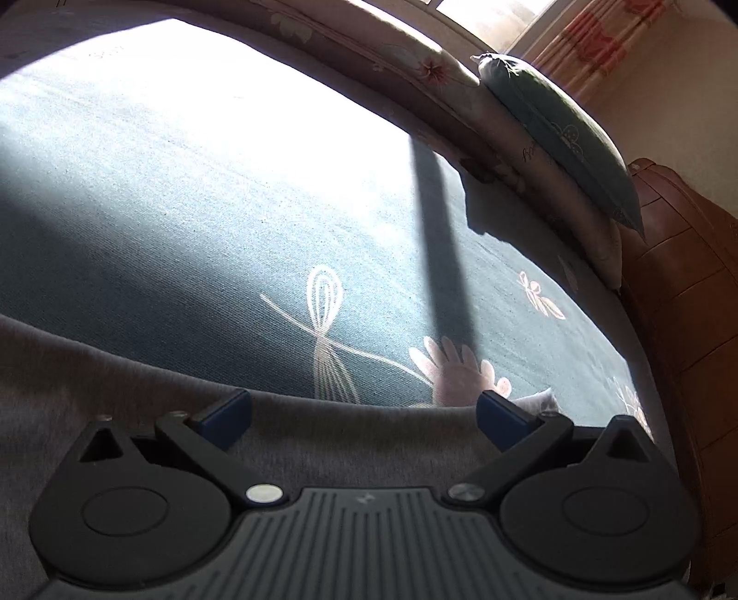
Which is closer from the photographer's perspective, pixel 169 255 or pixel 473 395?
pixel 169 255

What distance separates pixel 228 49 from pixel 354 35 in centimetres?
37.0

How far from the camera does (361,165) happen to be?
39.1 centimetres

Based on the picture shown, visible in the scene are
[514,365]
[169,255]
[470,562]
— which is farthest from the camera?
[514,365]

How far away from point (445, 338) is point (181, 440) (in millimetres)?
242

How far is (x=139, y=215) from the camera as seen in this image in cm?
18.3

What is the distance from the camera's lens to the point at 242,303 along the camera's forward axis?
7.62 inches

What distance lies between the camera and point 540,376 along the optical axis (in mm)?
347

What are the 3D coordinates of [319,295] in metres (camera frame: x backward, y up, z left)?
(-0.232, 0.011, 0.032)

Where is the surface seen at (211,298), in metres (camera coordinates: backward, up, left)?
(-0.183, 0.007, 0.089)

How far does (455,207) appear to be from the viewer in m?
0.488

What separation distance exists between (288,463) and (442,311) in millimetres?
203

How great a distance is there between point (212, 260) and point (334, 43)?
772mm

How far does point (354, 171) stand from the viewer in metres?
0.373

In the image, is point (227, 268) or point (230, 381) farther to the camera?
point (227, 268)

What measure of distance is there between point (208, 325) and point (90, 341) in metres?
0.067

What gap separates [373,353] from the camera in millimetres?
229

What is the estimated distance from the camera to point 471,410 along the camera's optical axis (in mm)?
233

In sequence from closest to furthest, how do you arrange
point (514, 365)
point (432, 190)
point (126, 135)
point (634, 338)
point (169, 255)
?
point (169, 255), point (126, 135), point (514, 365), point (432, 190), point (634, 338)

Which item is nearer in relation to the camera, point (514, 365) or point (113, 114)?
point (113, 114)

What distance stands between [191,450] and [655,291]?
52.28 inches

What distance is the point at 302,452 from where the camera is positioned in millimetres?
157

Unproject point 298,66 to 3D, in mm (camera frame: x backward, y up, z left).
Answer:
(-539, 478, 133)
